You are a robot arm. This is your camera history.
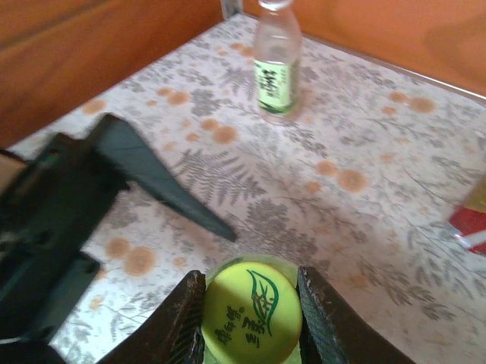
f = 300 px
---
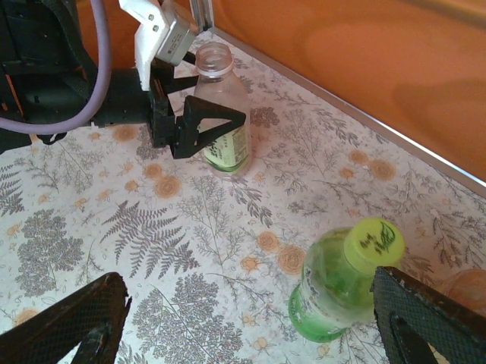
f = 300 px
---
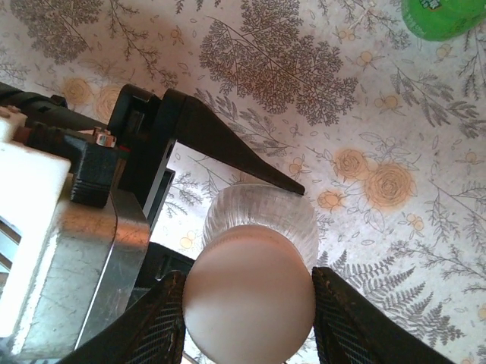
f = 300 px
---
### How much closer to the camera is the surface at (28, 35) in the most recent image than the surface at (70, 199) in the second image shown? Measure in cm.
15.2 cm

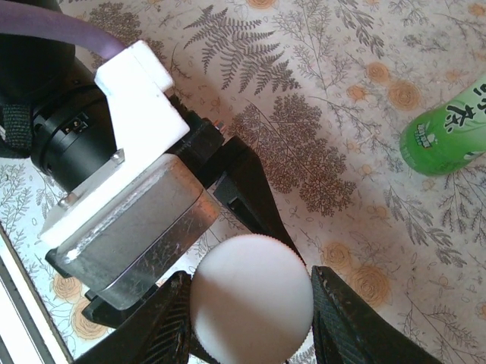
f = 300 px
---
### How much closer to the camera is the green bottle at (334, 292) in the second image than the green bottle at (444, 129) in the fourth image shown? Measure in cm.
6.5 cm

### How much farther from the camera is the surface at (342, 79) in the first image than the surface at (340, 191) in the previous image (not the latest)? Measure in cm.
26.7 cm

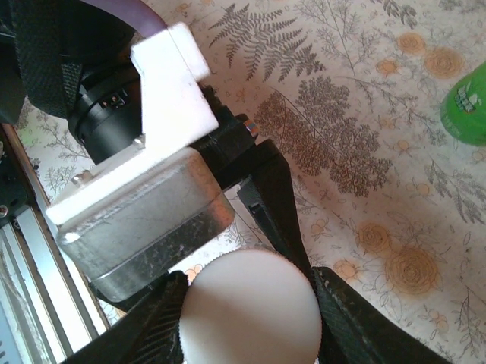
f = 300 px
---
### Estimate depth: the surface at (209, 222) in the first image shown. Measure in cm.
14.5 cm

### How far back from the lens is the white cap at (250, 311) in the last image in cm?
8.1 cm

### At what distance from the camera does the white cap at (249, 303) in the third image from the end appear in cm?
8.2 cm

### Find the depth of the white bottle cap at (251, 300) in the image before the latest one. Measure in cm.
8.7 cm

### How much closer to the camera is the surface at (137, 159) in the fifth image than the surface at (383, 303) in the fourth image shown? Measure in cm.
20.6 cm

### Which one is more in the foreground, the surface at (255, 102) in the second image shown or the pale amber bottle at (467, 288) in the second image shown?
the pale amber bottle at (467, 288) in the second image shown

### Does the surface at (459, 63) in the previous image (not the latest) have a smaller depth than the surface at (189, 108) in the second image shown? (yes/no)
no

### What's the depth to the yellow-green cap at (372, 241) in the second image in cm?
16.3 cm

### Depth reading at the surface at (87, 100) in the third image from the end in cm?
29.6 cm

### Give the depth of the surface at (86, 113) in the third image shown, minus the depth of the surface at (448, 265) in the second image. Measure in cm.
-7.1 cm

